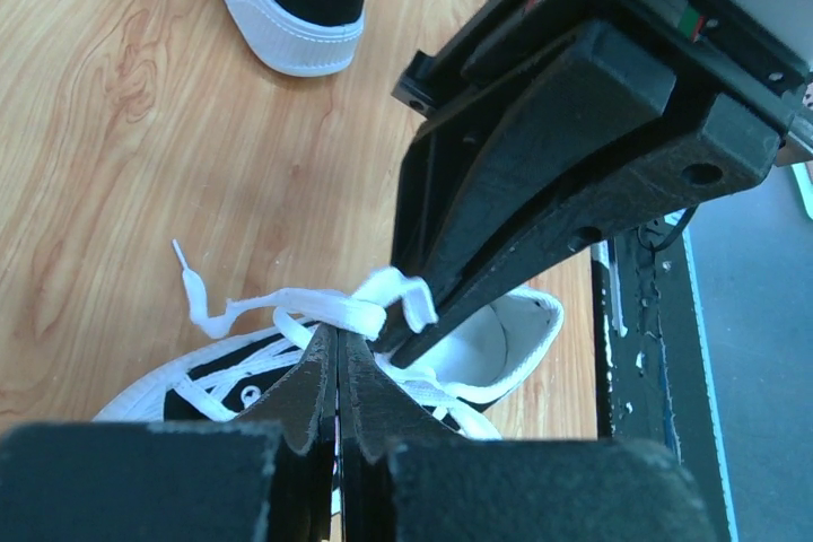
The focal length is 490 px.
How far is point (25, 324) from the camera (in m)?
0.22
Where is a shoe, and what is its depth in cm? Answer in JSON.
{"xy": [303, 33], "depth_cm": 29.4}
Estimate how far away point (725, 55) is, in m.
0.10
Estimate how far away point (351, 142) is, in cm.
33.6
